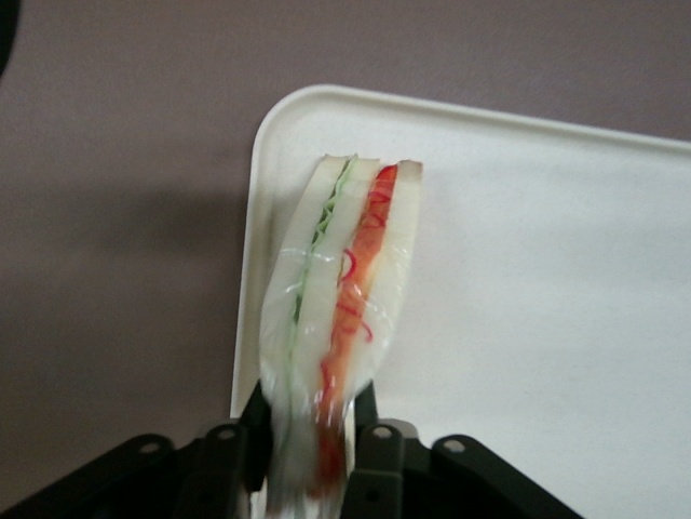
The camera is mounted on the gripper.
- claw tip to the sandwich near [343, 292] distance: 5cm
